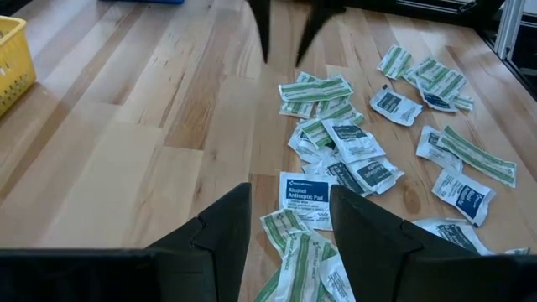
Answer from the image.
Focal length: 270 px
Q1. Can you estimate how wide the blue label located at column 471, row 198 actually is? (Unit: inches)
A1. around 0.8 inches

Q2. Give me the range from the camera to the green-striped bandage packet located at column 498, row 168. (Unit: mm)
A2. around 294 millimetres

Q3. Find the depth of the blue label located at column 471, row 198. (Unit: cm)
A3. around 26.0 centimetres

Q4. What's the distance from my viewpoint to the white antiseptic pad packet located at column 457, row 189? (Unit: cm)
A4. around 26.6 centimetres

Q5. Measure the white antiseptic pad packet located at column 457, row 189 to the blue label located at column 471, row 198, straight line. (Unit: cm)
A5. around 1.4 centimetres

